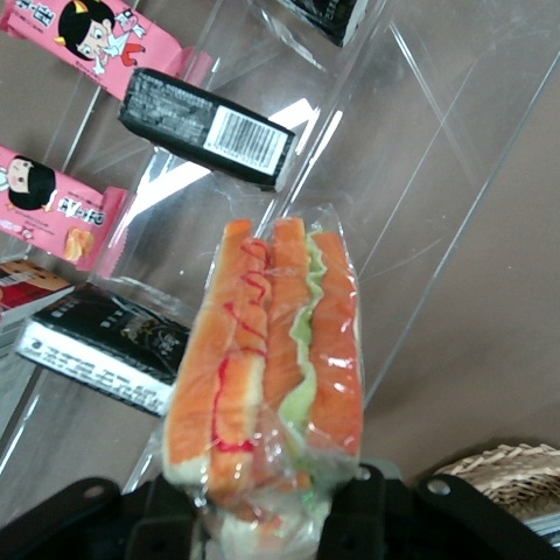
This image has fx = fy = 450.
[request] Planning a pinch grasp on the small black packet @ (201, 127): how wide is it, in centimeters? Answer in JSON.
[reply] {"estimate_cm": 2.9}
